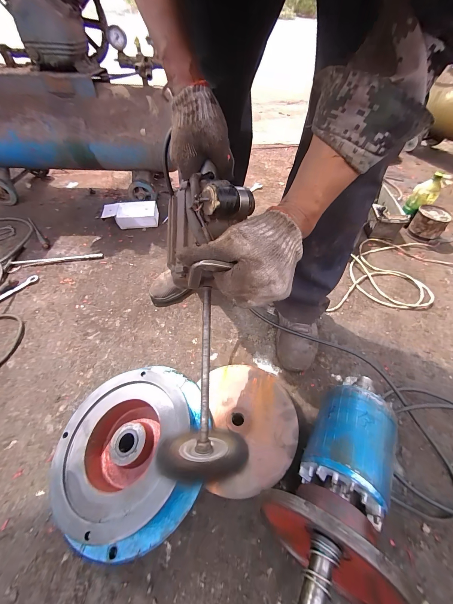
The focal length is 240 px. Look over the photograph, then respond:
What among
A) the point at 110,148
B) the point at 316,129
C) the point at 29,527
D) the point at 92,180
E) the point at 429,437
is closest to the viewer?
the point at 316,129

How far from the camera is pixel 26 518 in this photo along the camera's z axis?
460 mm

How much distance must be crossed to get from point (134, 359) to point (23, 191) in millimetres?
1062

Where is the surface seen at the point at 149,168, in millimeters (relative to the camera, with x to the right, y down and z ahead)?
(-329, -581, 1040)

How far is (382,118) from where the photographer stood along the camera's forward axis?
9.25 inches

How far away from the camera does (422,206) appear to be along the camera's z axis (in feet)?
3.081

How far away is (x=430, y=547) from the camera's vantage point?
0.408m

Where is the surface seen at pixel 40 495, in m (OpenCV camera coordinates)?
(-0.343, 0.354, 0.481)

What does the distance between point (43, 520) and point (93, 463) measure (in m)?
0.113

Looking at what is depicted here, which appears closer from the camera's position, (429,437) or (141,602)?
(141,602)

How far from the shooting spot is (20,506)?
0.471m

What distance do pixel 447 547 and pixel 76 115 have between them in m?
1.472

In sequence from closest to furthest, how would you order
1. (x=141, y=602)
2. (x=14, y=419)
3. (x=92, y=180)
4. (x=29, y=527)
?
(x=141, y=602), (x=29, y=527), (x=14, y=419), (x=92, y=180)

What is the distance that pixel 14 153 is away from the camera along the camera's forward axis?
98.7 cm

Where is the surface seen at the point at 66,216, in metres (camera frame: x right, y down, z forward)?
(-0.676, -0.367, 1.049)

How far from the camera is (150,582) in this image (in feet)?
1.326

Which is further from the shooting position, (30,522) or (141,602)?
(30,522)

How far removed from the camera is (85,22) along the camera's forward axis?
778 mm

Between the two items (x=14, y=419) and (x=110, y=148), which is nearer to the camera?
(x=14, y=419)

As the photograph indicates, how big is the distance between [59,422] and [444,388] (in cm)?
89.2

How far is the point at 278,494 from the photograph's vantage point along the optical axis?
343 mm

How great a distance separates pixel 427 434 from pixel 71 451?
705 millimetres

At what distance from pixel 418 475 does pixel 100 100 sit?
4.514ft
